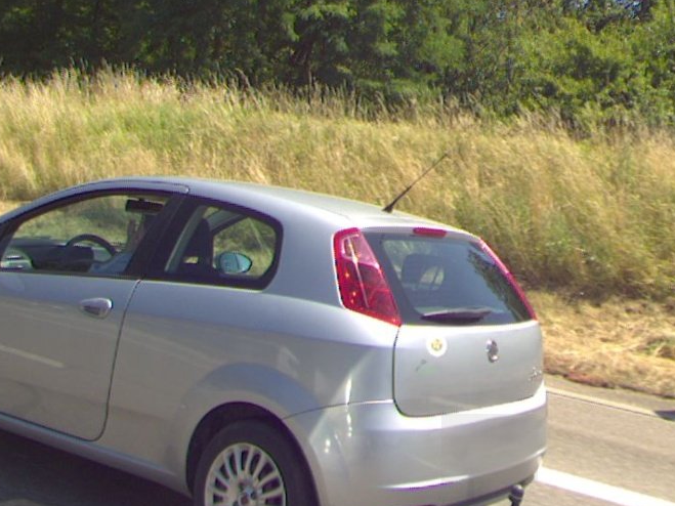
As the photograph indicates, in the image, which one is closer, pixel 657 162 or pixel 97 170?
pixel 657 162

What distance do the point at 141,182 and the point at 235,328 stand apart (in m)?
13.6

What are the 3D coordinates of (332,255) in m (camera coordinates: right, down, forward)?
(-0.01, 0.01, 4.30)

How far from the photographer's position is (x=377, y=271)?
396 cm

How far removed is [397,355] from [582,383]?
0.69m

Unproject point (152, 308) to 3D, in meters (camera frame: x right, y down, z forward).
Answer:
(-0.75, 0.22, 4.33)

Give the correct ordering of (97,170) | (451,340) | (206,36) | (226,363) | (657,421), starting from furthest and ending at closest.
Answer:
(206,36), (97,170), (657,421), (226,363), (451,340)

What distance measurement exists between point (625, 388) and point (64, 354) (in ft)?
8.33

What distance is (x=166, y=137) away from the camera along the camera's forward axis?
18.9m

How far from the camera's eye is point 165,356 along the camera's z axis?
423 centimetres

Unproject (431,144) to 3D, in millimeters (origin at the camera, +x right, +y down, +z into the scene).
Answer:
(1507, -1638, 15726)

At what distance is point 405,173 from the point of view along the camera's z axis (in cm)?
1488

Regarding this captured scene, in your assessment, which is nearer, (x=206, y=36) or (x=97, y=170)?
(x=97, y=170)

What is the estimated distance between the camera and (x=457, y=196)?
13.6 metres

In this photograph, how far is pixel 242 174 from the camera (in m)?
16.9

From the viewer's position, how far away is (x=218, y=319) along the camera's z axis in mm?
4155

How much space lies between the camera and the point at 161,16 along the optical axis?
31.5 m

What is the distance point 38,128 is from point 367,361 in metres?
18.4

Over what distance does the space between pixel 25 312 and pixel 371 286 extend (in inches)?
74.1

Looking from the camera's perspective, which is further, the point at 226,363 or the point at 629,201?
the point at 629,201

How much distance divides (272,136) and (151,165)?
2063 millimetres

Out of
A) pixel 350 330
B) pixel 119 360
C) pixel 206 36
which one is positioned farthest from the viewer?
pixel 206 36

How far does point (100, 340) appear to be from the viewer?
454 centimetres
